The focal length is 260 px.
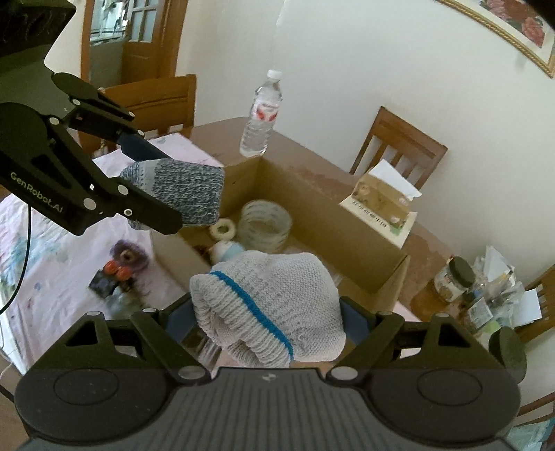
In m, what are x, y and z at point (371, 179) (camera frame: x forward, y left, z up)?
(0.533, -0.227, 0.131)

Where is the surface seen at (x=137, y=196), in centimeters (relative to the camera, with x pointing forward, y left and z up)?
(11.9, 6.7, 2.1)

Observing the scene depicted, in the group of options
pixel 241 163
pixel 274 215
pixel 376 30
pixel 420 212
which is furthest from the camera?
pixel 420 212

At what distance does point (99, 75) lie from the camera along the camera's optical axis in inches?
69.50

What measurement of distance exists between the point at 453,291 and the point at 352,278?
231 mm

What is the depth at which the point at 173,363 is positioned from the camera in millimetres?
56

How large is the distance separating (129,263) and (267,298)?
0.865ft

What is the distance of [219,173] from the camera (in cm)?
16.2

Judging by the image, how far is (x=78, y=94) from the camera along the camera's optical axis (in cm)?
12.3

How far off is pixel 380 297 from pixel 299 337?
0.864 feet

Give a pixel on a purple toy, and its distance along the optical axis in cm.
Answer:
(130, 257), 30.7 cm

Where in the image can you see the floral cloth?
[45, 264]

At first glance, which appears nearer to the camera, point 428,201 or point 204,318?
point 204,318

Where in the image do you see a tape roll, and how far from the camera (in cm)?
(265, 222), 45.5 cm

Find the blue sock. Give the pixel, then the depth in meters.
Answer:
(184, 194), 0.154 meters

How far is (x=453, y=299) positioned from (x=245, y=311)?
0.503m

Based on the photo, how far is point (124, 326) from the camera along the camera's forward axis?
76mm

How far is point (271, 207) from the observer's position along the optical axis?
430mm

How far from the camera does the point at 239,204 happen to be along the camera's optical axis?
0.453m

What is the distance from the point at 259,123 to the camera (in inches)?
21.36

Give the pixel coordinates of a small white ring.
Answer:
(224,229)

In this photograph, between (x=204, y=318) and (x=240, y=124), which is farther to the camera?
(x=240, y=124)
